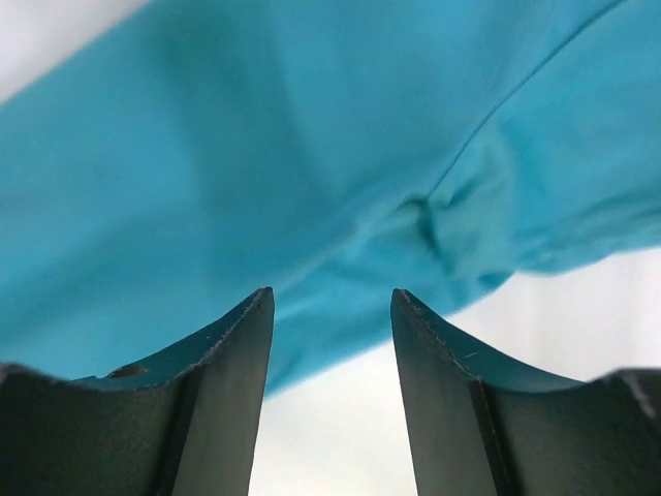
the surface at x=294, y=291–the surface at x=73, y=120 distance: 12 cm
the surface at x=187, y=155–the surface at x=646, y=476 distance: 18 cm
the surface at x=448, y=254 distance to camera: 20 cm
